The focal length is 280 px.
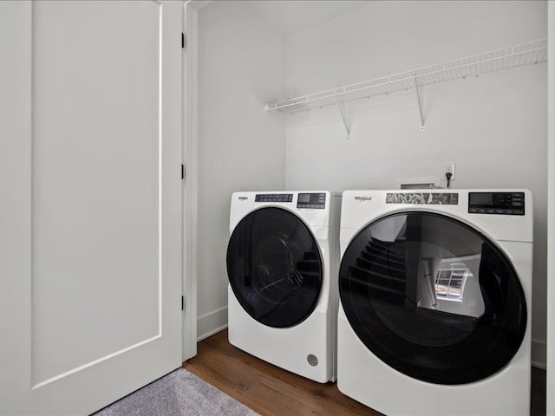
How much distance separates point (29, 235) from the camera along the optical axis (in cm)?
102

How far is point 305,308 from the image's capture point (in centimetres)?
135

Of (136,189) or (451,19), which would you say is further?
(451,19)

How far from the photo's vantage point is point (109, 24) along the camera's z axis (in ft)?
4.03

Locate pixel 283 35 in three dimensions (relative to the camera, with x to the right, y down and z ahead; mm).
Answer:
(50, -1537, 2473)

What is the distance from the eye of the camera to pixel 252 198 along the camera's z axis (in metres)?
1.59

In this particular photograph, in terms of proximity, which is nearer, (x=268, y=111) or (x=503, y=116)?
(x=503, y=116)

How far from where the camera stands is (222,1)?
1.93 m

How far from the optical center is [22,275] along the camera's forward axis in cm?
100

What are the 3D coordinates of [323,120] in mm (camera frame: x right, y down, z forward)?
(374, -715, 2283)

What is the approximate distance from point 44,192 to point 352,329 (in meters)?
1.36

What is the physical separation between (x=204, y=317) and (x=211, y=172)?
3.14 feet

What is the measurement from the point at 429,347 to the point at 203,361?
1.17 metres

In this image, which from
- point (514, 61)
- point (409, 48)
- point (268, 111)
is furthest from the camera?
point (268, 111)

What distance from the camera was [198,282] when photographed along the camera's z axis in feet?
5.87

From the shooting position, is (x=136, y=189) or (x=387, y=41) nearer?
(x=136, y=189)

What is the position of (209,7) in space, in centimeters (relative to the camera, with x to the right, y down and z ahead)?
(-45, -134, 186)

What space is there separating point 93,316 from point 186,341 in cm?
55

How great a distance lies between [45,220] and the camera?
3.49 feet

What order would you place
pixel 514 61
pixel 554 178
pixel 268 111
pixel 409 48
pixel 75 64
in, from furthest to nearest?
1. pixel 268 111
2. pixel 409 48
3. pixel 514 61
4. pixel 75 64
5. pixel 554 178

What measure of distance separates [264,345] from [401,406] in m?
0.70

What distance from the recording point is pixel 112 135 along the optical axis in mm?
1244

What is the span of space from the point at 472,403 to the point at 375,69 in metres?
2.00
